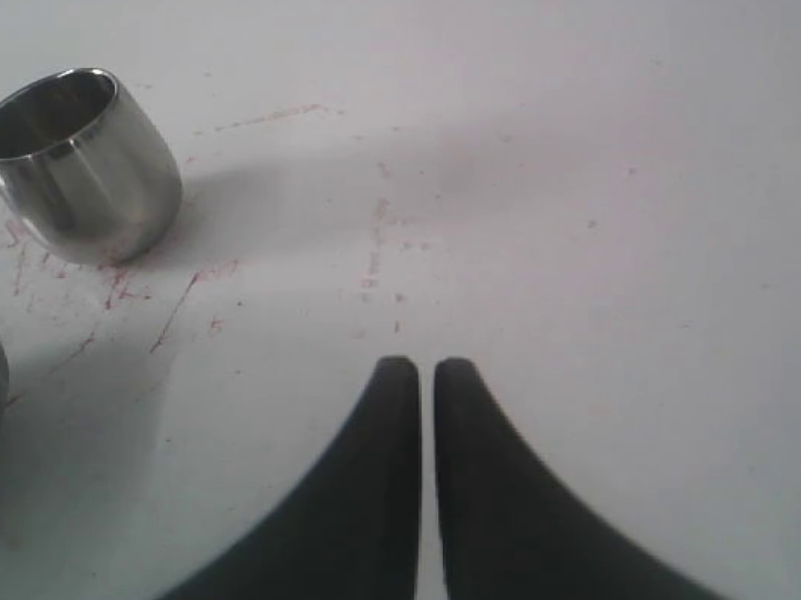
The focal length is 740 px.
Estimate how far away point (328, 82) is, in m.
0.468
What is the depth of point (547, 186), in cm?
36.1
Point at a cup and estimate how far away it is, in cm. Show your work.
Position in the image: (71, 151)
Opposite edges: (24, 86), (142, 251)
Size in the image = sqrt((142 - 24)^2 + (251 - 86)^2) = 203 px
Physical size: about 9.7 cm
Distance from the camera = focal length * physical size / size in the image = 740 * 9.7 / 203 = 35.4 cm
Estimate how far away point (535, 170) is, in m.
0.372
